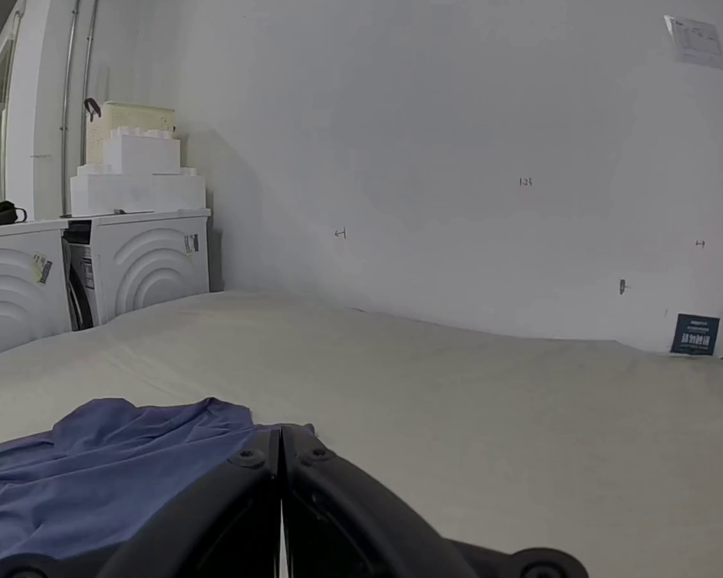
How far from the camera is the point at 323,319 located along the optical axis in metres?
1.130

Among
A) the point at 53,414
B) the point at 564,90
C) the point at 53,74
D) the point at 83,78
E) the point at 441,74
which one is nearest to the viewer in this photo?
the point at 53,414

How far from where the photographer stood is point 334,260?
4.498ft

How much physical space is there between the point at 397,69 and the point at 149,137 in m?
0.973

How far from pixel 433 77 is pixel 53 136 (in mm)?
1882

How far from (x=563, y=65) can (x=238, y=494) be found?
1.287 meters

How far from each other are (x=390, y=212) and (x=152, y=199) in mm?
908

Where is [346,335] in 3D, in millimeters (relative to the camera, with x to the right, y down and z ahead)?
(-40, 129, 1001)

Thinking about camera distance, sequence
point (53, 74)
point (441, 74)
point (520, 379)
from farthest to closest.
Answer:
point (53, 74), point (441, 74), point (520, 379)

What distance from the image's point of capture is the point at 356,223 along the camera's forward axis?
4.290 ft

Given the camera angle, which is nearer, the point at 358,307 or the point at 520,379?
the point at 520,379

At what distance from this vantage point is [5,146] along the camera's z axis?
1.535m

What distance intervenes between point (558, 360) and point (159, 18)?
2.555 metres

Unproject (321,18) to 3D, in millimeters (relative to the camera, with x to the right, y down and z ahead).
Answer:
(-109, -1059, 1179)

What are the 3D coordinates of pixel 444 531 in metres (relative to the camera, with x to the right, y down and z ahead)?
(0.111, 0.283, 0.370)

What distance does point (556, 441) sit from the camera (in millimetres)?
535

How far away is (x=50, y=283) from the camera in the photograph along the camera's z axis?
2.777ft

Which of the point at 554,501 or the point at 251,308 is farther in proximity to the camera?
the point at 251,308

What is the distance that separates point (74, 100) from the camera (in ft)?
4.584

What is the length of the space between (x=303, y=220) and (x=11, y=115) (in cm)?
217.2

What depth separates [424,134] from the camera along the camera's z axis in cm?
113.8

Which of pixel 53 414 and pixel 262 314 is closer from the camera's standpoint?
pixel 53 414

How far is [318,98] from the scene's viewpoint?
4.147ft
